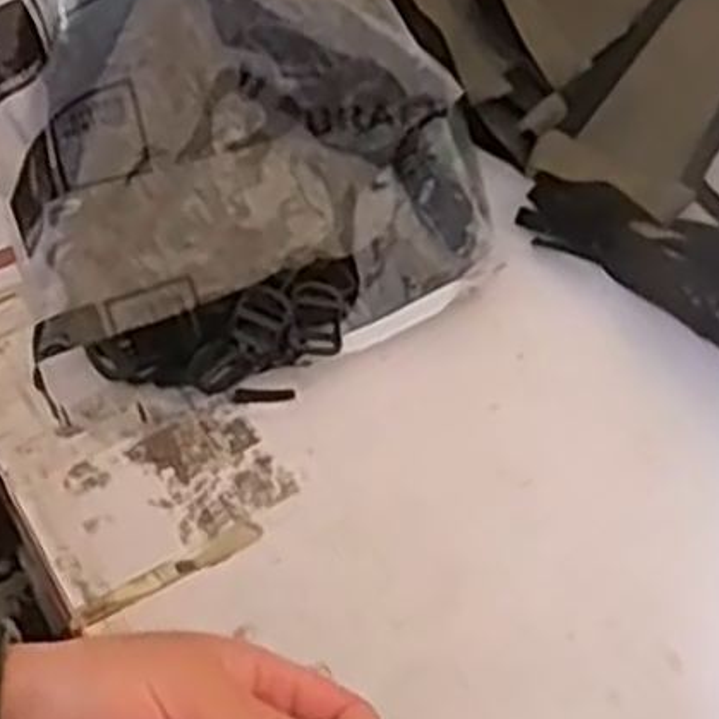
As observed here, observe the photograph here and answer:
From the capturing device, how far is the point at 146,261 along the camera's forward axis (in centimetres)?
51.6

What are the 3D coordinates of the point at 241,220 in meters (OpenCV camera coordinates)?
(-0.055, -0.064, 0.544)

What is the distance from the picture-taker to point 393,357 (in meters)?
0.574

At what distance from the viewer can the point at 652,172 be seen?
60.0 centimetres

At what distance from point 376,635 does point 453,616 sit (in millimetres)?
35

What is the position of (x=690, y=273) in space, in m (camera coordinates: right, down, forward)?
(0.163, -0.043, 0.598)

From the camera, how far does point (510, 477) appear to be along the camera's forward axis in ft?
1.807

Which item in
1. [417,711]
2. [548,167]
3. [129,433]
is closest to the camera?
[417,711]

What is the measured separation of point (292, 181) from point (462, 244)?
0.089m

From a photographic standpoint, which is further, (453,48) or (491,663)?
(453,48)

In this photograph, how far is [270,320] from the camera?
0.552 metres

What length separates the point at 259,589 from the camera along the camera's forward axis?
508mm

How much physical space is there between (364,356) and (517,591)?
0.131 m

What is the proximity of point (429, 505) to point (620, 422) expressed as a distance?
4.04 inches

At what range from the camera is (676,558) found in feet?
1.758

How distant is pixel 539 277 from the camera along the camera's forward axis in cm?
60.4

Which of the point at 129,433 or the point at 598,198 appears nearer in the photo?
the point at 129,433

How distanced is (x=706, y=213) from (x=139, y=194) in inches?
10.96

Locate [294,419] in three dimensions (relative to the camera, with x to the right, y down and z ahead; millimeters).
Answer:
(-31, 28, 553)

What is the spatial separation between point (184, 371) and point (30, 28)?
7.24 inches

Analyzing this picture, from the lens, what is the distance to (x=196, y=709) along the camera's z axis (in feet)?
1.153

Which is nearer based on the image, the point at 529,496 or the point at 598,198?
the point at 529,496

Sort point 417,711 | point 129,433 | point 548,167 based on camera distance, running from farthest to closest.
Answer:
point 548,167, point 129,433, point 417,711
